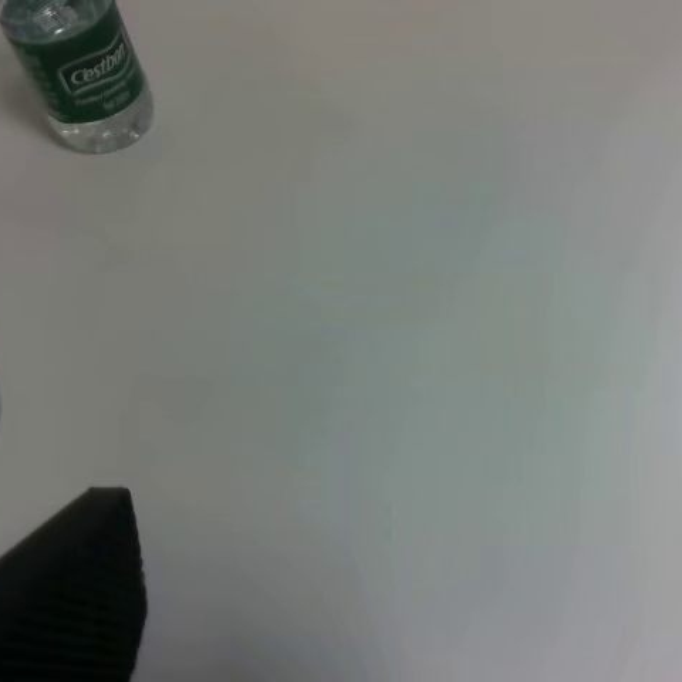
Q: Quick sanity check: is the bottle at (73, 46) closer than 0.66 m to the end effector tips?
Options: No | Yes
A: Yes
